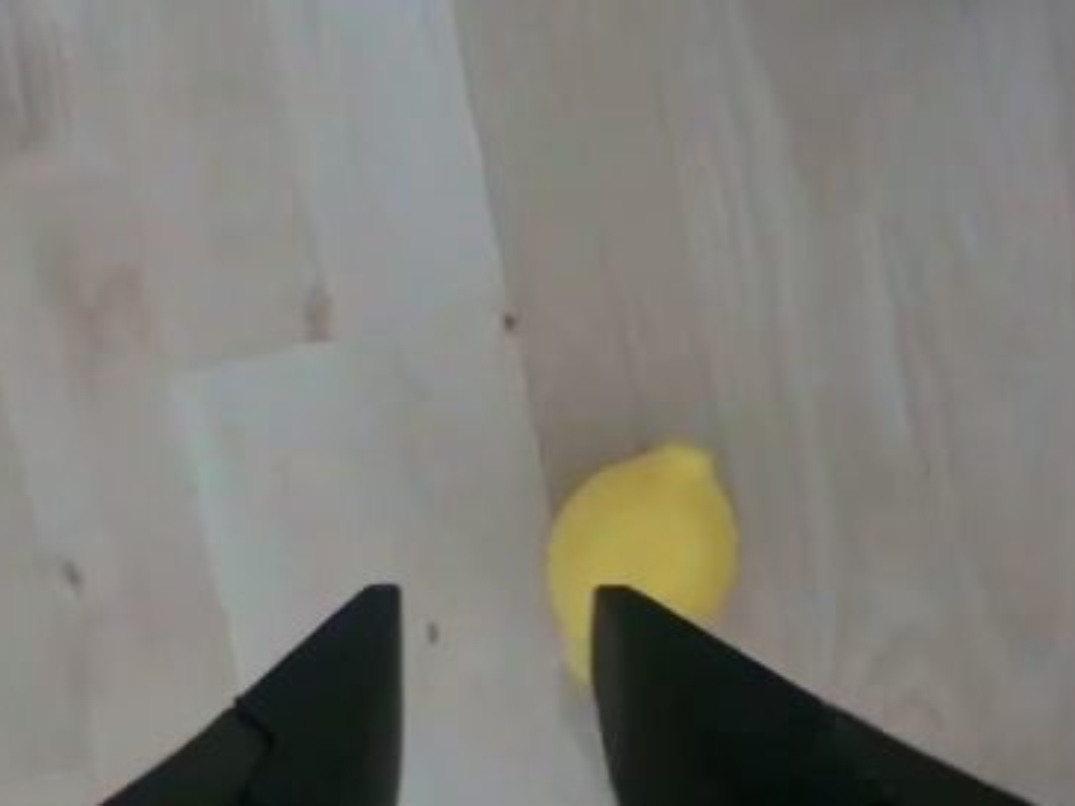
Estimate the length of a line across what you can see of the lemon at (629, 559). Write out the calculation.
Physical size ≈ 4.7 cm
Opposite edges: (552, 601), (732, 505)
Size in pixels = √((732 - 552)² + (601 - 505)²) = 204 px
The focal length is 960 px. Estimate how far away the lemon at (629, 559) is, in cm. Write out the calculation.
Distance from the camera = focal length × physical size / size in pixels = 960 × 4.7 / 204 = 22.1 cm
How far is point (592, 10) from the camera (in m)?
0.24
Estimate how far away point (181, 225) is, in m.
0.25
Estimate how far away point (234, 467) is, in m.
0.25
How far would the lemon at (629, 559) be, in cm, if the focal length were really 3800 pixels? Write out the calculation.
Distance from the camera = focal length × physical size / size in pixels = 3800 × 4.7 / 204 = 87.5 cm
